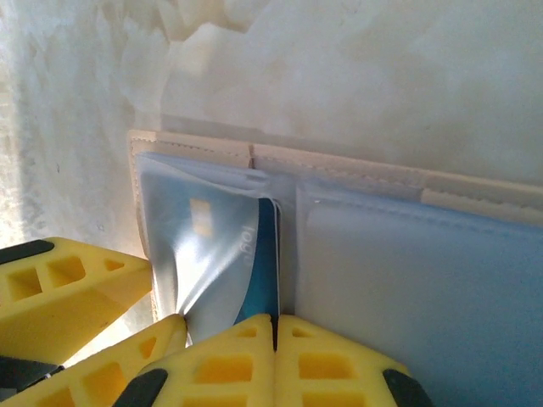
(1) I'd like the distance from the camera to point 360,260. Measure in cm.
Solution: about 7.6 centimeters
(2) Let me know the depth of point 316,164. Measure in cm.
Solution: about 7.9 centimeters
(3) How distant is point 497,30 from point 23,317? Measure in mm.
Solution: about 137 millimeters
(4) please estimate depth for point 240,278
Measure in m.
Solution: about 0.100 meters
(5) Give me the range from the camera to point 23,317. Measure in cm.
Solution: about 10.1 centimeters
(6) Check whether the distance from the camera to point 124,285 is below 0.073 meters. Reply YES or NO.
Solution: NO
